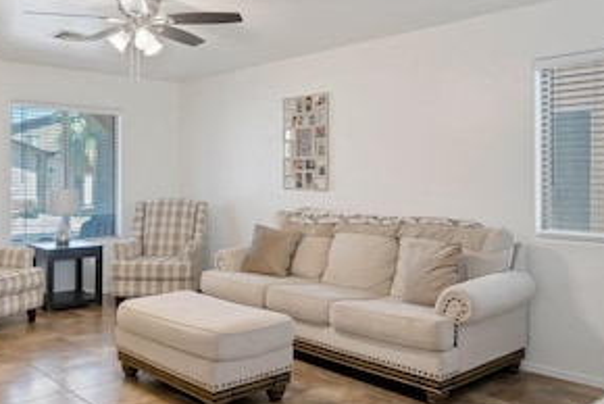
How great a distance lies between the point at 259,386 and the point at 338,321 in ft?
2.65

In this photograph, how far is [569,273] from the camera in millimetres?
3970

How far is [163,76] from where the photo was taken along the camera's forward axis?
21.5 feet

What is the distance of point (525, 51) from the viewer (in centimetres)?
415

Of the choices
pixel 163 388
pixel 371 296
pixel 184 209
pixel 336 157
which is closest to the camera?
pixel 163 388

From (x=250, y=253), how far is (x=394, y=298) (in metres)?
1.38

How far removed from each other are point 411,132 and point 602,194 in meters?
1.44

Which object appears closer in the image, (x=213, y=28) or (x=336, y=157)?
(x=213, y=28)

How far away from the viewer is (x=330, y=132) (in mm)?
5400

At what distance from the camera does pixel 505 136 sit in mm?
4246

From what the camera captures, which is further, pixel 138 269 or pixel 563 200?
pixel 138 269

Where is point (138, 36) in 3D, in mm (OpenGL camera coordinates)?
(-1013, 1016, -3692)

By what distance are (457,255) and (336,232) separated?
1240 mm

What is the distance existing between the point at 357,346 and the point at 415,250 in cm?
75

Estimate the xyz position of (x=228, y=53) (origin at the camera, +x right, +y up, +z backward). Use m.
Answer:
(-0.68, 1.34, -5.45)

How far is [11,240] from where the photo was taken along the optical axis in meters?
5.83

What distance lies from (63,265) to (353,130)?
3.28 m

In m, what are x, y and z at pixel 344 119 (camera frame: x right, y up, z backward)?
(0.36, 0.71, -5.29)

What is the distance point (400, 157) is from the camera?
486cm

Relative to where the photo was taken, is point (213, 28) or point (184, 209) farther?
point (184, 209)

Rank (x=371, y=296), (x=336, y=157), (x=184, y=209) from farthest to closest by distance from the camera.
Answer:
(x=184, y=209) → (x=336, y=157) → (x=371, y=296)

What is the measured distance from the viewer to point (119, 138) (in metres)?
6.62

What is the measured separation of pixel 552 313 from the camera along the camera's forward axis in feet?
13.3
